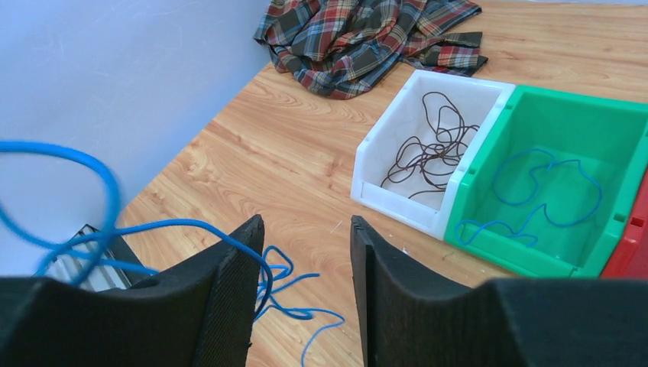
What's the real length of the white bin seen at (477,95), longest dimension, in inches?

About 7.3in

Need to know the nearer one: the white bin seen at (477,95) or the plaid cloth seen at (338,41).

The white bin

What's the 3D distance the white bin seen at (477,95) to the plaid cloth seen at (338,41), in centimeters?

About 30.1cm

